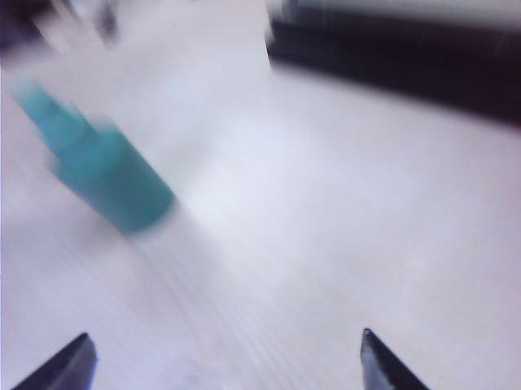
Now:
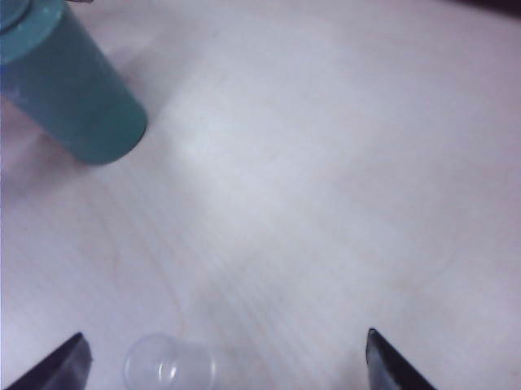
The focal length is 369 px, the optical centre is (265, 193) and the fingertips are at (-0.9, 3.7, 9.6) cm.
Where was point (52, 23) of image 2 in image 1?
[116, 151]
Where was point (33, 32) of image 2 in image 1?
[102, 159]
